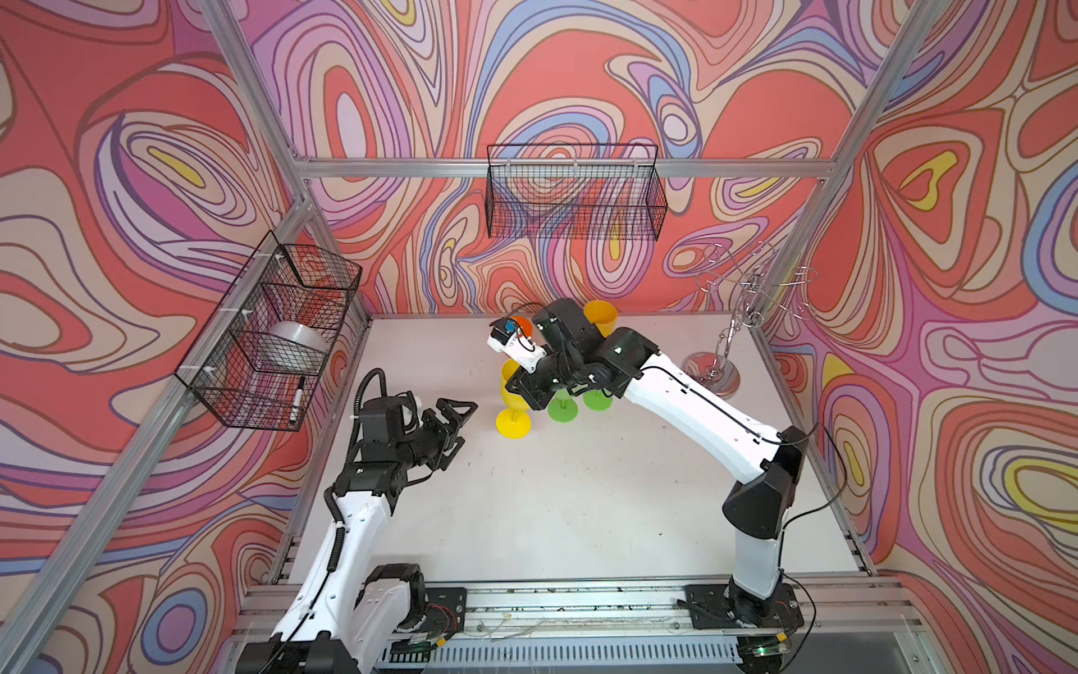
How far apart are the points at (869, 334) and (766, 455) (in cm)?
58.2
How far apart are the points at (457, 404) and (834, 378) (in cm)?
85.5
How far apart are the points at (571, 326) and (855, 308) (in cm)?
71.1
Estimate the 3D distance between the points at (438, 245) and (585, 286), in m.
0.432
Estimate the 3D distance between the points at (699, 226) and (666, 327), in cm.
30.1
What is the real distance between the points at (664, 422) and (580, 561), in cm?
38.0
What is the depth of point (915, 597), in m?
0.747
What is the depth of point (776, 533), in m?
0.521
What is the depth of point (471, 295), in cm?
122.0
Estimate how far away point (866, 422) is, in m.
0.847
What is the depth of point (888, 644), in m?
0.720
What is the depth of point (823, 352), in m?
0.981
